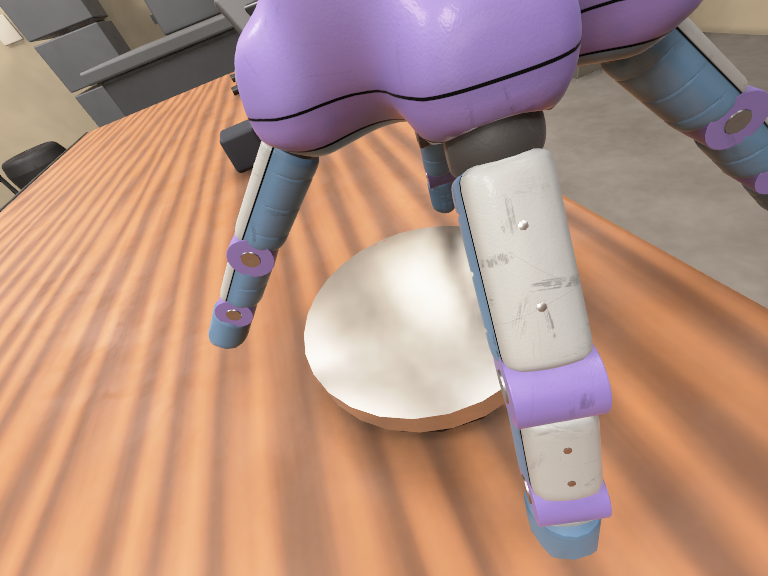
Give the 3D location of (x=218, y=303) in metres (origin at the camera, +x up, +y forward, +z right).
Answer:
(-0.008, 0.183, -0.086)

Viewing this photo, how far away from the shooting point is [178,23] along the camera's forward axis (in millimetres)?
3272

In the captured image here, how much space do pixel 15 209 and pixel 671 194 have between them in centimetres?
208.3

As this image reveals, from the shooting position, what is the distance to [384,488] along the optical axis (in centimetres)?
18.6

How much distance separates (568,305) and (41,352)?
0.505 m

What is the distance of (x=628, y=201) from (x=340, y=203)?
1448 mm

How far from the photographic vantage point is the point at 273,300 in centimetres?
32.5

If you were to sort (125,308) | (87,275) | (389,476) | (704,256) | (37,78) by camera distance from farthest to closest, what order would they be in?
(37,78), (704,256), (87,275), (125,308), (389,476)

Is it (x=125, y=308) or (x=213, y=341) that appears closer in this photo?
(x=213, y=341)

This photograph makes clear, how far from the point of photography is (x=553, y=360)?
79 mm

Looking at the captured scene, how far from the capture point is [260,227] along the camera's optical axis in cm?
15.0

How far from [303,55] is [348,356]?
159 millimetres

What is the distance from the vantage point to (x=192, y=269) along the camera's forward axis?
1.340ft

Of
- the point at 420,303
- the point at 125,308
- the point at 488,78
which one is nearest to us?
the point at 488,78

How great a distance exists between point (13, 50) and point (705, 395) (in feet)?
17.689

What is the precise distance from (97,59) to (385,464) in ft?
14.568

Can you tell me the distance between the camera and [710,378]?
0.179 m

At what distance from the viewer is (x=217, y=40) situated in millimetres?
2169

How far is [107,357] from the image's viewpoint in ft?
1.102

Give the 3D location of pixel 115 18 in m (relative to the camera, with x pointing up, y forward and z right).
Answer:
(2.637, 3.468, -2.627)

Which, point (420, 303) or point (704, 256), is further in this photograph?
point (704, 256)

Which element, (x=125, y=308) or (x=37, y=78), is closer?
(x=125, y=308)

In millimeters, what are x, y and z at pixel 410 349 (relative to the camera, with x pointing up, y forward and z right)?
(-35, 199, 15)
